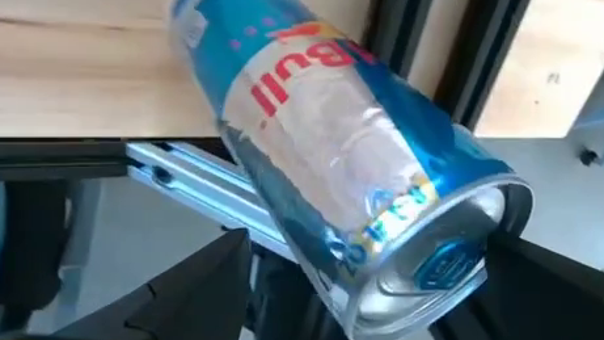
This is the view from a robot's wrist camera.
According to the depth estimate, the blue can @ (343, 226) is 8.5 centimetres from the camera.
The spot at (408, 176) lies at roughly 8.2 centimetres from the camera.
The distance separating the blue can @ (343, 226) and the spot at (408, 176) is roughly 1.6 centimetres.
